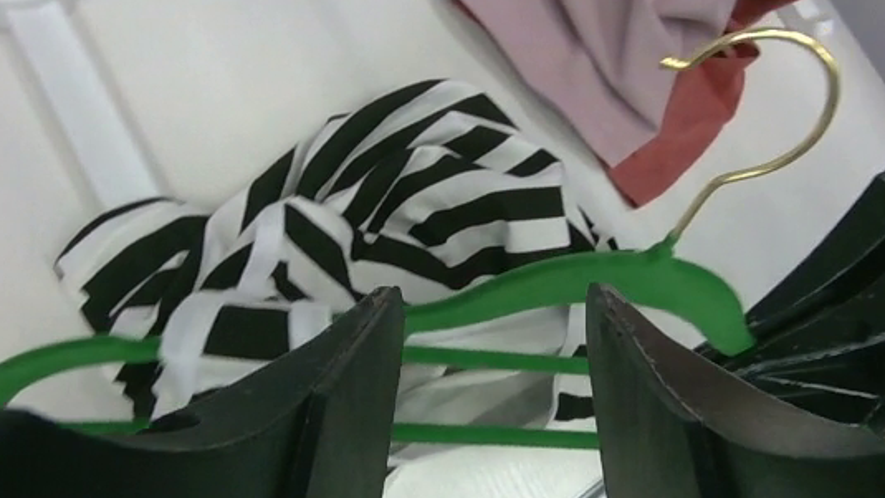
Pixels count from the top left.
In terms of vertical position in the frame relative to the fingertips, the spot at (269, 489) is further down.
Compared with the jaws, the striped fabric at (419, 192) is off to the left.
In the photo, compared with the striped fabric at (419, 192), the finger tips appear lower.
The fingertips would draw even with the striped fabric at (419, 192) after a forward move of 18.8 centimetres.
